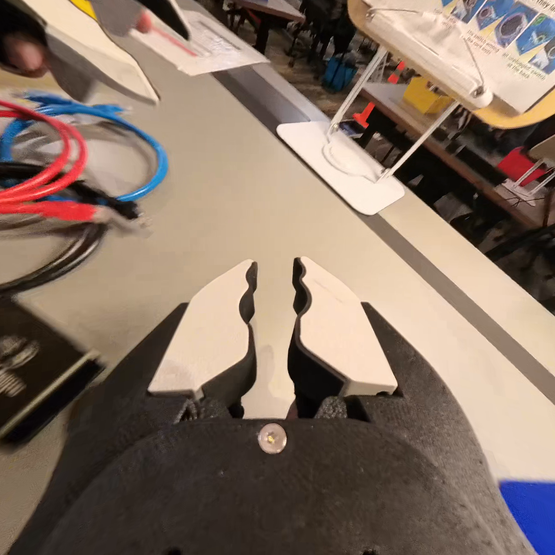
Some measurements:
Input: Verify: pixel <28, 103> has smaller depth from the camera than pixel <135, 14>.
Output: no
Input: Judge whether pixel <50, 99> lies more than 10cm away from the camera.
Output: yes
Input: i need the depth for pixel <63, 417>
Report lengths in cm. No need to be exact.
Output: 14cm
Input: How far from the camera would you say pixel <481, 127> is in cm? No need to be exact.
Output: 144cm
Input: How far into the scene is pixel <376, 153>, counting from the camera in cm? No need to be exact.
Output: 267cm
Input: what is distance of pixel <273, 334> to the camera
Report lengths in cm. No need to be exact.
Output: 21cm
